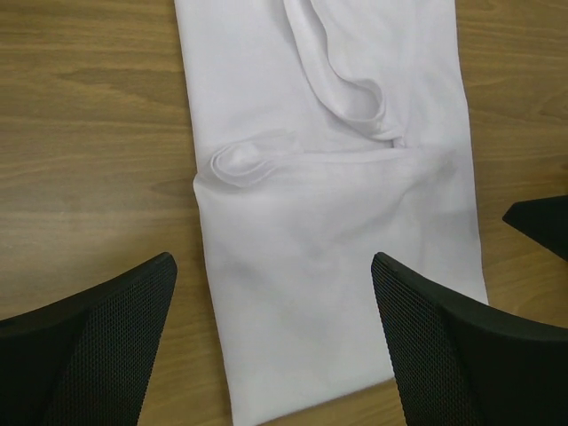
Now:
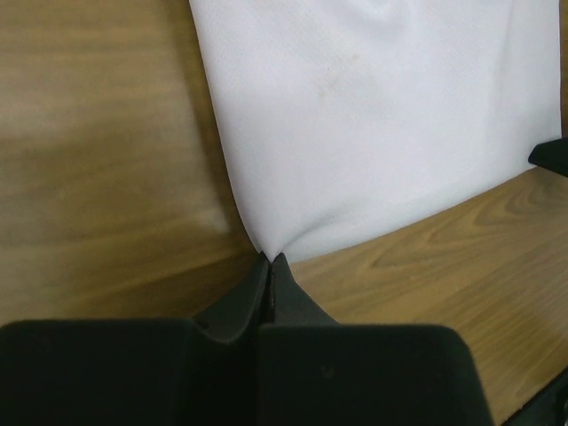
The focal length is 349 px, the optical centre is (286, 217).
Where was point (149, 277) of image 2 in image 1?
out of view
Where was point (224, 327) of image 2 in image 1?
on the gripper
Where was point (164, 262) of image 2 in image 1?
out of view
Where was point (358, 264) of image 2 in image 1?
out of view
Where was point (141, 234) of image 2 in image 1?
out of view
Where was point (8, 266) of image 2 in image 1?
out of view
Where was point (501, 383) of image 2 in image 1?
out of view
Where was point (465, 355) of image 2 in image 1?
on the gripper
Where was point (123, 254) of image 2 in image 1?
out of view
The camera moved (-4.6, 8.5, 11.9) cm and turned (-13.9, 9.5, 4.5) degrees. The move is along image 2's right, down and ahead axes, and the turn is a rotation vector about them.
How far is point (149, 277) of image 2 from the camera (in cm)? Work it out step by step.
Same point in image 1: out of view, so can't triangulate
Estimated depth ≈ 12.9 cm
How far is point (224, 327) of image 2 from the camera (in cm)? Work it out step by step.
Same point in image 1: it moves with the camera, so can't triangulate
Estimated depth ≈ 7.4 cm
